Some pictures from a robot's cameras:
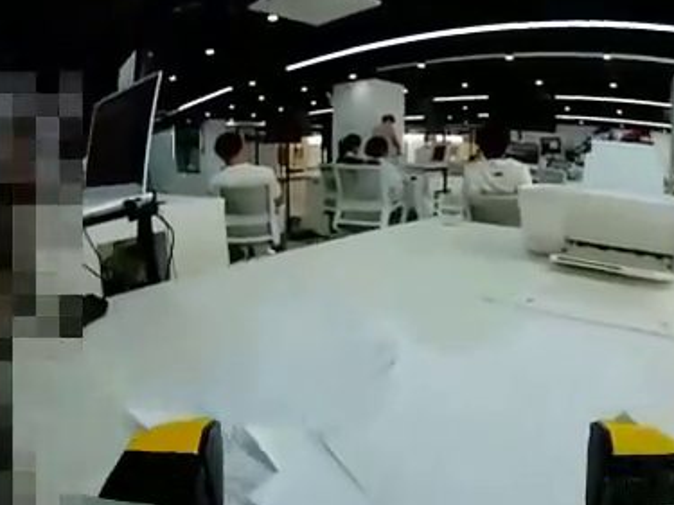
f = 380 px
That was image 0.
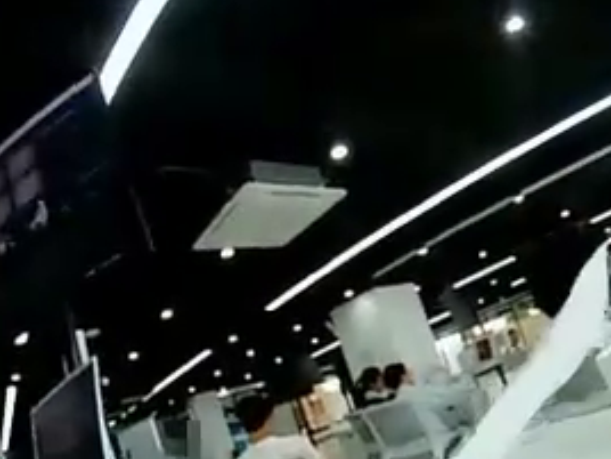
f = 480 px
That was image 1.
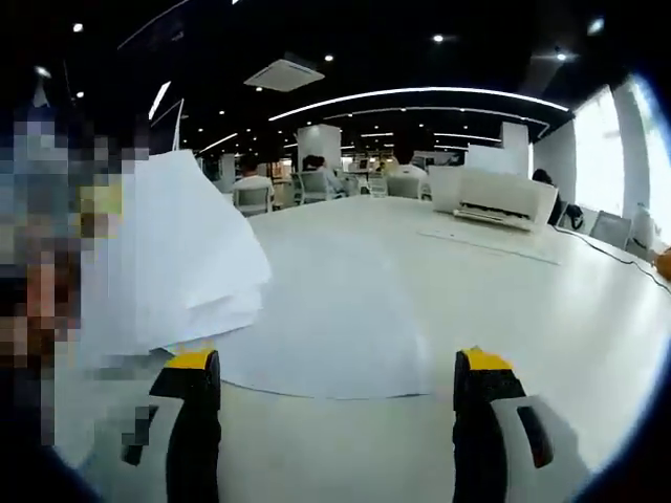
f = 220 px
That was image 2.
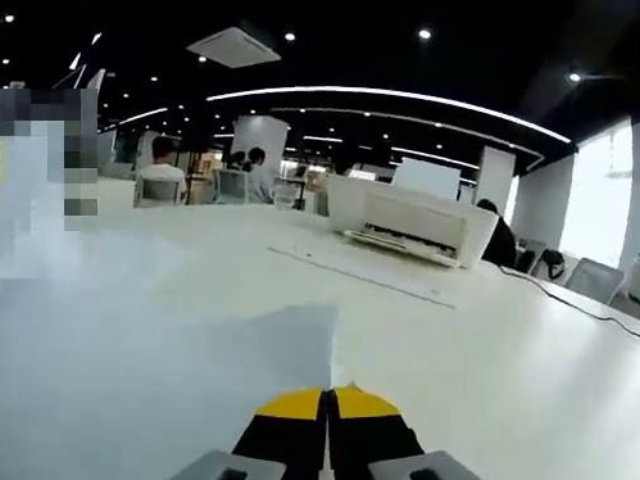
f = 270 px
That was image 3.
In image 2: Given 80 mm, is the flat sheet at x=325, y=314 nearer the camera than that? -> nope
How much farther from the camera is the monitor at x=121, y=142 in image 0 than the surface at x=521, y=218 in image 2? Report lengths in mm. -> 183 mm
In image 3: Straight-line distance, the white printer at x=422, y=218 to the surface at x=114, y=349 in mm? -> 626 mm
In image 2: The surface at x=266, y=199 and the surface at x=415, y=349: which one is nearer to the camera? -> the surface at x=415, y=349
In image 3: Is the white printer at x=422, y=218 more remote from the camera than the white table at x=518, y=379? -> yep
